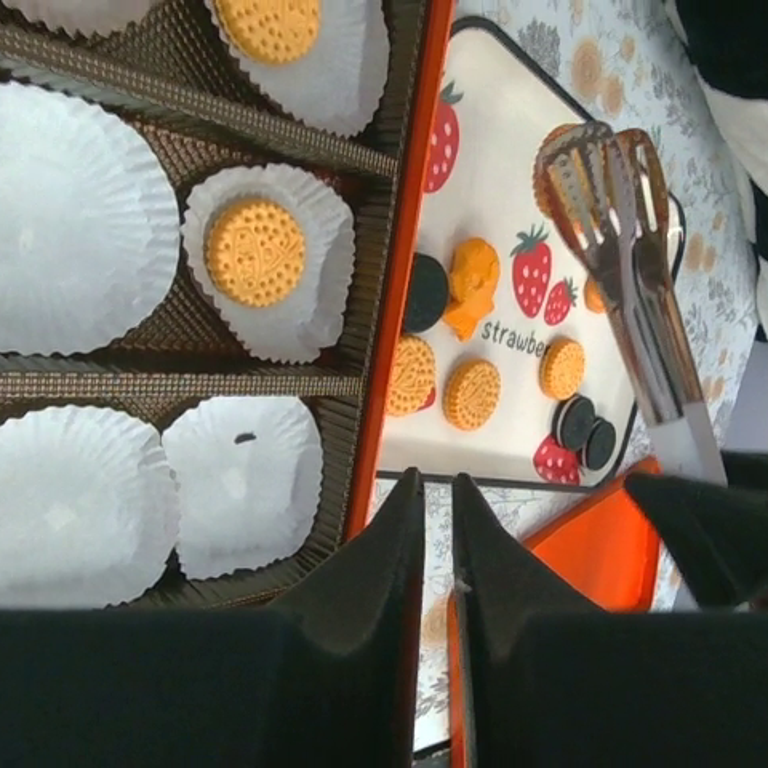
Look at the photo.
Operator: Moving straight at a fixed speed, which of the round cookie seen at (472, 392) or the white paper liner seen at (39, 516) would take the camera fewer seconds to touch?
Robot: the white paper liner
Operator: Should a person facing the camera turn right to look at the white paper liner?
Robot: yes
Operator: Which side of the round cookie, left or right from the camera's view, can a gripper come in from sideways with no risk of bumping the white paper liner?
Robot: right
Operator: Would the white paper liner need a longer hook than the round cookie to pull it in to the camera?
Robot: no
